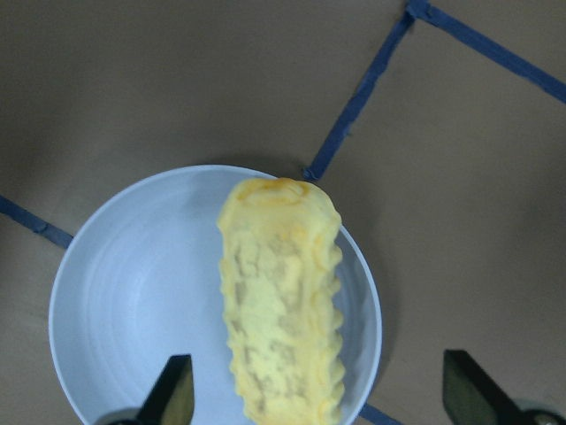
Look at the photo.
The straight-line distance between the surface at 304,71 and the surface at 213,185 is 0.09 meters.
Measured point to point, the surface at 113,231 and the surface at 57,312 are 0.06 meters apart.
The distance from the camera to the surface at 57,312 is 0.25 meters.
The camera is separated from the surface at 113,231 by 0.25 meters.
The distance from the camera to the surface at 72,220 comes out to 0.27 meters.
